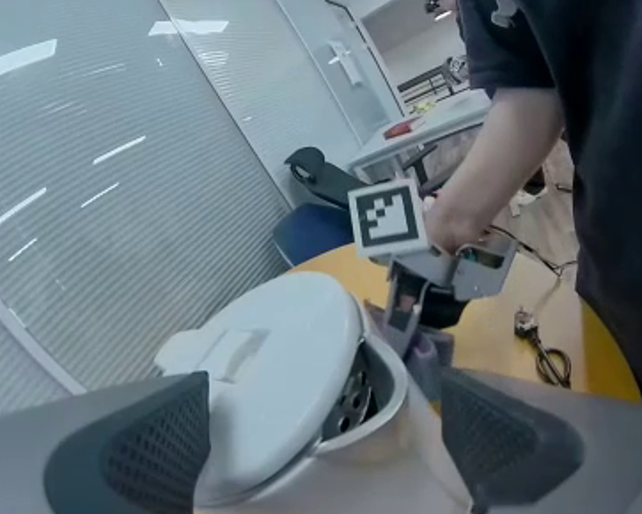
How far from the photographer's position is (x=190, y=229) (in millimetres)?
914

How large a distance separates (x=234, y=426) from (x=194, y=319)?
0.882 metres

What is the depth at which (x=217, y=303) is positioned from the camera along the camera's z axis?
0.943m

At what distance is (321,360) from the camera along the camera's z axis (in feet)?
0.337

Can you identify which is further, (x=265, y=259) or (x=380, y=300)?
(x=265, y=259)

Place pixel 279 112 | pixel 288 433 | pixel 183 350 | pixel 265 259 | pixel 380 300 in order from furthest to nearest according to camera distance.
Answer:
pixel 279 112 > pixel 265 259 > pixel 380 300 > pixel 183 350 > pixel 288 433

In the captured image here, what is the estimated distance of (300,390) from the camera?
0.096 meters

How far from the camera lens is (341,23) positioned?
8.078 ft

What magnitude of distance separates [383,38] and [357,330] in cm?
439.0

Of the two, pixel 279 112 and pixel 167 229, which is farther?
pixel 279 112

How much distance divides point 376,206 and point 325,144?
1.586 m

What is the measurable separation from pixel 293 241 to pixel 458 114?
132.2 cm

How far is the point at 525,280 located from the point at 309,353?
1.246ft

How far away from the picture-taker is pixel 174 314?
0.821 m

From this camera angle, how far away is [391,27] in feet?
9.587

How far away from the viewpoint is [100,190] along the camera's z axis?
68.7 centimetres

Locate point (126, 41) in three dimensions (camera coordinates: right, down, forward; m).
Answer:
(-0.781, -0.830, 0.744)

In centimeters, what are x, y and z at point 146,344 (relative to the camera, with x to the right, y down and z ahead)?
(-53.6, 27.1, 73.3)

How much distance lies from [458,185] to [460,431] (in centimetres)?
24.0

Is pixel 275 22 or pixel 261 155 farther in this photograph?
pixel 275 22

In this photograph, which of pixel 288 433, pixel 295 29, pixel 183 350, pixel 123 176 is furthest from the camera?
pixel 295 29

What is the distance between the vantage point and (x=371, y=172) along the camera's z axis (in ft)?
6.643

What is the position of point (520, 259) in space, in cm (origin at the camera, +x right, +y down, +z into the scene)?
(32.3, 0.7, 36.8)
